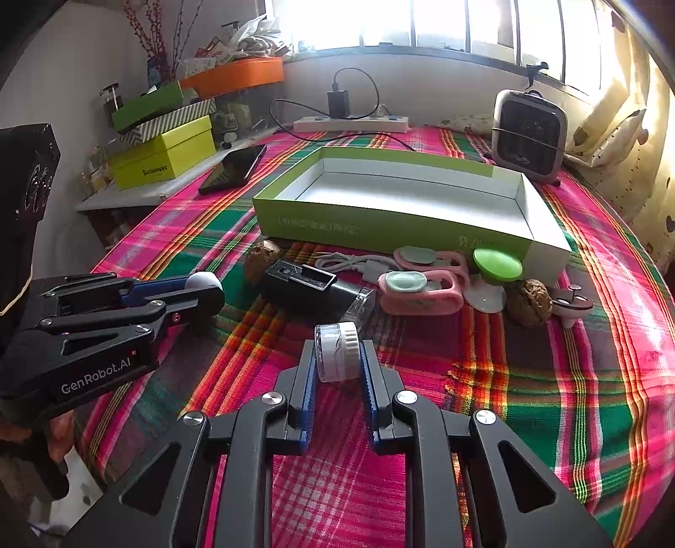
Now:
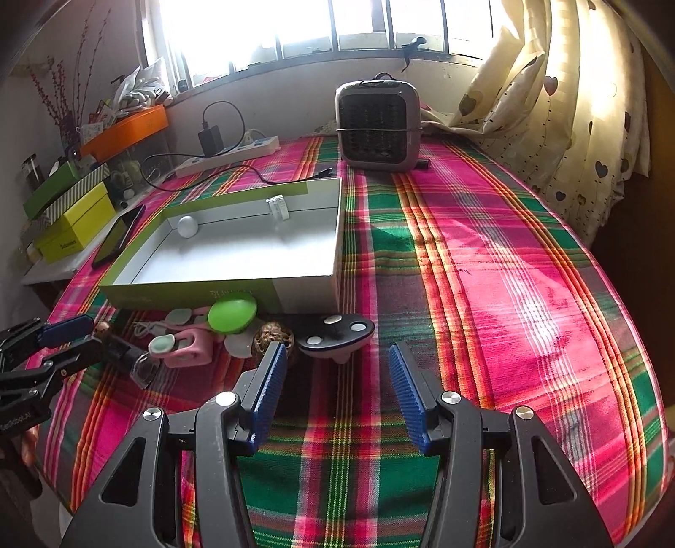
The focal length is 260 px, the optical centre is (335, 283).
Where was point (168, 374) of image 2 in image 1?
[389, 323]
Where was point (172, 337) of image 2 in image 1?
[421, 275]
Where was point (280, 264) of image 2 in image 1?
hidden
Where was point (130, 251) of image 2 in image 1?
[290, 175]
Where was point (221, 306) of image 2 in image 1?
[485, 253]
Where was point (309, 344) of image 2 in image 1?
[563, 303]
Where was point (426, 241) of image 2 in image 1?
[583, 248]
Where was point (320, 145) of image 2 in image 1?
[452, 137]
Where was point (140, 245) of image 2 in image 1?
[298, 174]
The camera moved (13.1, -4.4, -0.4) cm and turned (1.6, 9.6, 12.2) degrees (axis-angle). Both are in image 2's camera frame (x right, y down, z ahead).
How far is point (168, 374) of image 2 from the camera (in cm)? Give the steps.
Match in image 1: (389, 323)
Lens distortion: too large to triangulate
Estimated depth ~ 15.1 cm
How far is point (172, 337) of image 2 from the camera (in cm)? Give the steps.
Match in image 1: (421, 275)
Lens distortion: too large to triangulate
Estimated depth ~ 14.6 cm
